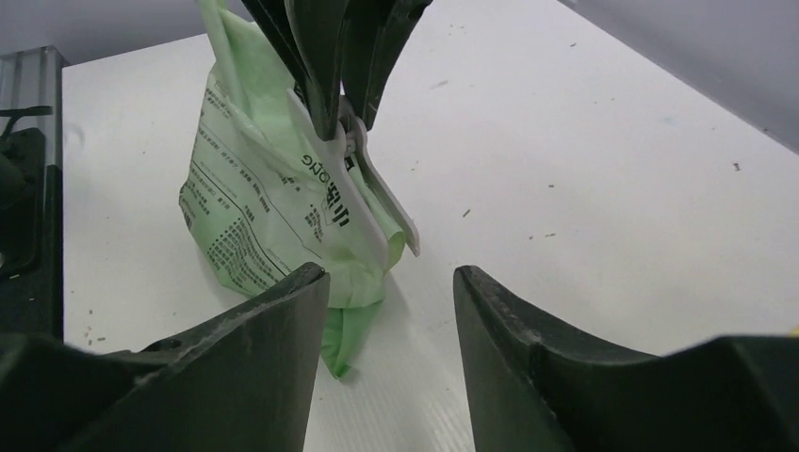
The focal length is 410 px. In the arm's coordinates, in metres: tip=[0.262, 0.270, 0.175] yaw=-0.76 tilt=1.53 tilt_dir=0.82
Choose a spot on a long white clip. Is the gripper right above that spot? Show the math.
Long white clip: pixel (331, 150)
Going straight down, the gripper lands at: (395, 399)
Offset right in the picture ~ -0.033 m
Offset up in the picture ~ 0.084 m
Picture right, in the arm's axes = (cos(yaw), sin(yaw)) = (cos(-0.76), sin(-0.76)) = (0.725, -0.689)
Picture up, in the arm's axes = (-sin(yaw), cos(yaw)) = (0.689, 0.725)
Move = offset right * picture right + offset up * picture up = -0.033 * (0.725, -0.689) + 0.084 * (0.689, 0.725) = (0.034, 0.084) m
Goal = tip + move = (0.262, 0.270) + (0.034, 0.084) = (0.296, 0.354) m
Distance to move = sqrt(0.034**2 + 0.084**2) = 0.091 m
Lined up (within 0.02 m)? 0.091 >= 0.02, so no
